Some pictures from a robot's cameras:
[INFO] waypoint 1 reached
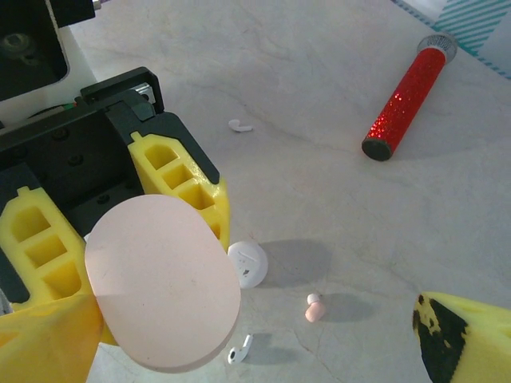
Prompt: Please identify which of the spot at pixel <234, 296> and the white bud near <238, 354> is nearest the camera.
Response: The spot at pixel <234, 296> is closest.

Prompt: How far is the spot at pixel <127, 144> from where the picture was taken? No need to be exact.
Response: I'd estimate 125 millimetres.

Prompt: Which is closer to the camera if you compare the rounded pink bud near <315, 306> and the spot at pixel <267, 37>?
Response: That would be the rounded pink bud near <315, 306>.

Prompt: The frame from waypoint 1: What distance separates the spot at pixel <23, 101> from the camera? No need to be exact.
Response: About 124 millimetres from the camera.

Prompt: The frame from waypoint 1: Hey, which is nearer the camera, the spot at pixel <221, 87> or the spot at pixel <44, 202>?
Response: It looks like the spot at pixel <44, 202> is nearer.

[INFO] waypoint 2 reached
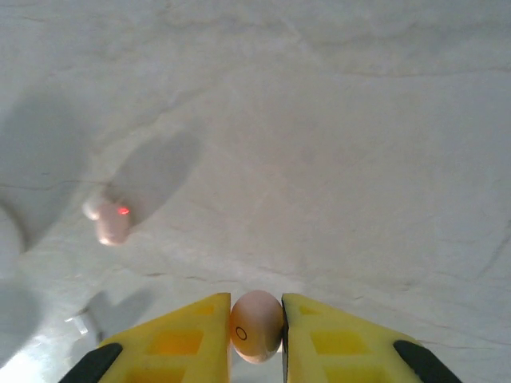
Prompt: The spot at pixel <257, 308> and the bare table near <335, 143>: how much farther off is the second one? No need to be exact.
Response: Around 52 millimetres, I think.

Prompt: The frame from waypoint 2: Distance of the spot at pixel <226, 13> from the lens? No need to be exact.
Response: Roughly 129 millimetres from the viewpoint.

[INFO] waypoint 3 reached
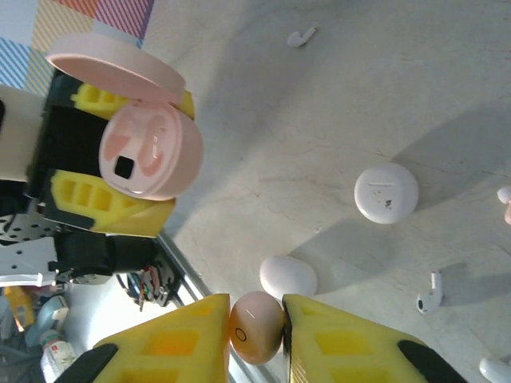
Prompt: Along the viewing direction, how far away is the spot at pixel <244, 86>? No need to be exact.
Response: 394 millimetres, roughly.

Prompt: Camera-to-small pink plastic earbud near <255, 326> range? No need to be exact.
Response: Its depth is about 82 millimetres.

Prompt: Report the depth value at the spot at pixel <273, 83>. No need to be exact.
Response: 361 millimetres from the camera.

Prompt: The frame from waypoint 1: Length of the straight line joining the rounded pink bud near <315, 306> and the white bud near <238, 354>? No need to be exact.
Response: Somewhere around 88 millimetres.

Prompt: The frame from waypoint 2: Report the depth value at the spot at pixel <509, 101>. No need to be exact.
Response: I'd say 121 millimetres.

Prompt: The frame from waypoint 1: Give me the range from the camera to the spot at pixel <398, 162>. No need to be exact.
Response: Somewhere near 399 millimetres.

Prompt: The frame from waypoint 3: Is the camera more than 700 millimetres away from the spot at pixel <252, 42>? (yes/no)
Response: no

